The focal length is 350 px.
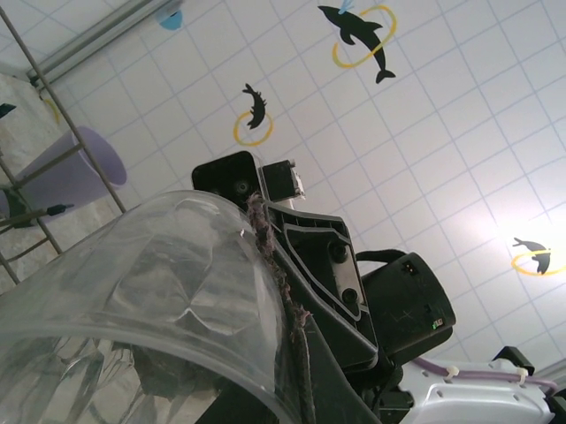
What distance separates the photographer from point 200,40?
0.654 m

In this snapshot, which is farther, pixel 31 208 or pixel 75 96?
pixel 75 96

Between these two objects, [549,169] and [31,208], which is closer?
[31,208]

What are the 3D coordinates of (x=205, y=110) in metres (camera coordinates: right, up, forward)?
(-0.148, 0.200, 0.673)

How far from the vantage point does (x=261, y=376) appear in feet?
0.220

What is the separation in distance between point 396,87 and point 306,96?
0.172 meters

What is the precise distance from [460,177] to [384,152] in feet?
0.519

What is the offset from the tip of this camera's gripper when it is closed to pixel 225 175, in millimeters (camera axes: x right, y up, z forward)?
(-35, 56, 110)

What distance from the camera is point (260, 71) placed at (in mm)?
660

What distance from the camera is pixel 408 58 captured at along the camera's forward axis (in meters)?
0.649

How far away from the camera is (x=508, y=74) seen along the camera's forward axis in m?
0.649

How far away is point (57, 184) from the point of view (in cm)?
38.7

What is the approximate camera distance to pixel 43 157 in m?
0.395

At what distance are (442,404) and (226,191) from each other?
0.255 meters

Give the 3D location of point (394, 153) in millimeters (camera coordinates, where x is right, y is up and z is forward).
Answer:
(220, 118, 673)

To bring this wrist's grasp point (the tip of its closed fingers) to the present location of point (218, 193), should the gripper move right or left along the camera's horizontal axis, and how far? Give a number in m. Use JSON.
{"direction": "left", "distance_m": 0.038}

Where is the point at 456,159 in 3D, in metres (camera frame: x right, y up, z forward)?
(0.341, 0.106, 0.672)

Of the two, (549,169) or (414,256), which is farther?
(549,169)

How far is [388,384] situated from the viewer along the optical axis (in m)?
0.251

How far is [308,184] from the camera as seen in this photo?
68.6 centimetres

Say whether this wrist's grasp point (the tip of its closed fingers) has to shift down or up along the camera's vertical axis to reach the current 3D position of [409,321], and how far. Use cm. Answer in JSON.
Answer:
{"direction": "down", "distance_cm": 3.6}

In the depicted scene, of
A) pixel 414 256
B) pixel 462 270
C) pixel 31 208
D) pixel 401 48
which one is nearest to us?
pixel 414 256

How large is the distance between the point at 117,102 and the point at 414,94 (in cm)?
57.6

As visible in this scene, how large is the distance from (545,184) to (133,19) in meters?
0.845

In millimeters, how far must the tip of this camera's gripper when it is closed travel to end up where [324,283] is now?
57

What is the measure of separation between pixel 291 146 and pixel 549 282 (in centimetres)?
59.6

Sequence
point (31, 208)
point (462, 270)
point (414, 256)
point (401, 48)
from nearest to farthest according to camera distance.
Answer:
point (414, 256), point (31, 208), point (401, 48), point (462, 270)
